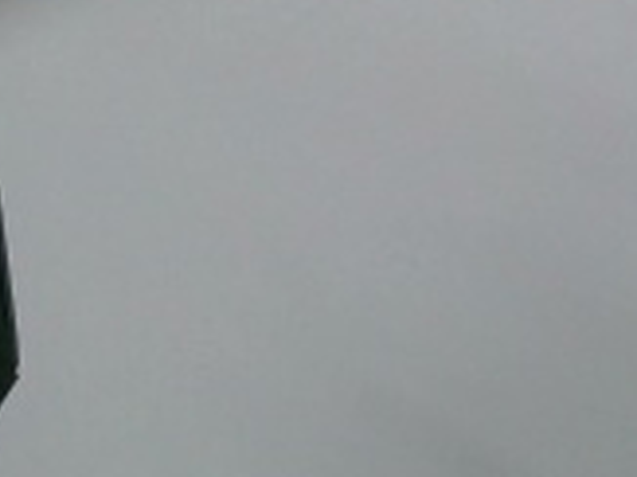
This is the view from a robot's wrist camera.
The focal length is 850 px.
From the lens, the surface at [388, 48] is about 38.0 cm away.
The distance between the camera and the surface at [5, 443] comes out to 25.3 cm.
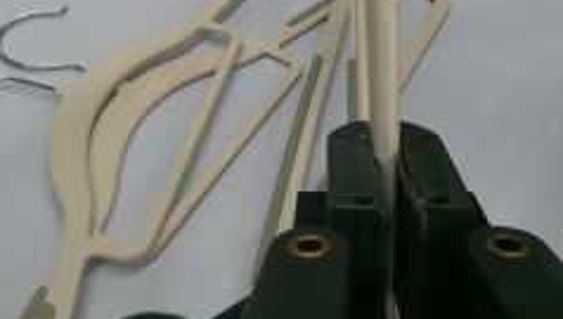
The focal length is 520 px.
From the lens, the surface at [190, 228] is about 23.6 cm away.
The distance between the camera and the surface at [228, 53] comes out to 29.9 cm.
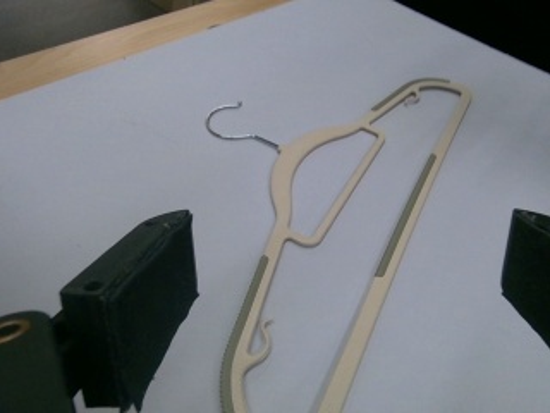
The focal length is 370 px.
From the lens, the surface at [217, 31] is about 45.5 cm away.
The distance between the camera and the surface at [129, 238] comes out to 8.2 cm.
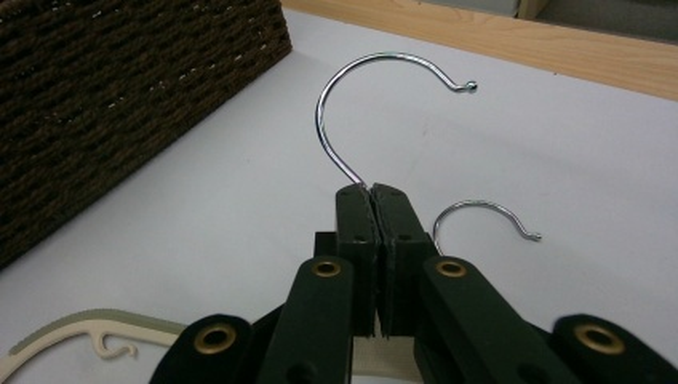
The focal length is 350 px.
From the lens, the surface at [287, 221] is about 21.6 cm away.
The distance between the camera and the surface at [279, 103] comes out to 28.9 cm.
